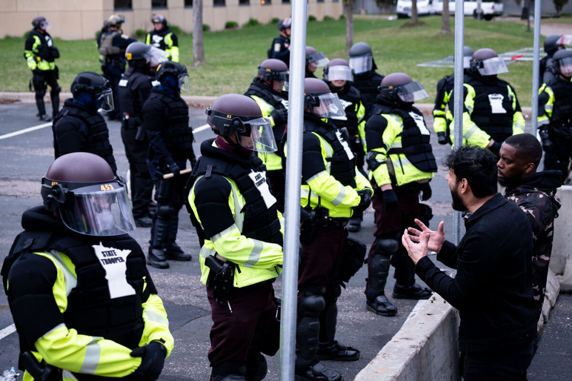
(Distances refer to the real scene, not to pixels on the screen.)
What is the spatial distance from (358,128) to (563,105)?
3.55 metres

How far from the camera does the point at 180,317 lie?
12.0 metres

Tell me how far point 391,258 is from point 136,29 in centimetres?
5844

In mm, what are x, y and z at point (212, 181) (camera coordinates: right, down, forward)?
(-409, -49, 7744)

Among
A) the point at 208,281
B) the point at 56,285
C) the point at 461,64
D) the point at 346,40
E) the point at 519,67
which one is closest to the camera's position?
the point at 56,285

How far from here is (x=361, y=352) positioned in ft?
35.5

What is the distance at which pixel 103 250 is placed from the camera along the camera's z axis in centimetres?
594

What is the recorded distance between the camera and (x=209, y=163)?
8001mm

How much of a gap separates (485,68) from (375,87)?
9.97ft

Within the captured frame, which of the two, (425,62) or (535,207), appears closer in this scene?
(535,207)

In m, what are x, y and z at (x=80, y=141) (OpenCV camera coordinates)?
(-1.98, -0.48, 13.42)

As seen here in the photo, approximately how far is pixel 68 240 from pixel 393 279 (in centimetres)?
885

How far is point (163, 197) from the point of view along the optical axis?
14499 millimetres

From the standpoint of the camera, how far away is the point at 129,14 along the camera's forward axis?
69.5 m

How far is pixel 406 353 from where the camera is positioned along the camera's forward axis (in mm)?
7487

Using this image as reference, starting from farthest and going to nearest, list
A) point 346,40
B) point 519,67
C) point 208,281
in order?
point 346,40 > point 519,67 > point 208,281

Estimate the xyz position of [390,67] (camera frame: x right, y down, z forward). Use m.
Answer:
(3.47, -4.07, 46.00)

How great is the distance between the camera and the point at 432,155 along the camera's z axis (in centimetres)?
1284

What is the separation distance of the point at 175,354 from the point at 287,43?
16.9 meters

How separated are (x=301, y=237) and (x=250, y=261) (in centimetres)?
244

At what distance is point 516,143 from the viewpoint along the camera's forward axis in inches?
340

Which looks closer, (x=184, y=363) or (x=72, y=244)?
(x=72, y=244)

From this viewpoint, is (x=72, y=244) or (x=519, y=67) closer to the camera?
(x=72, y=244)
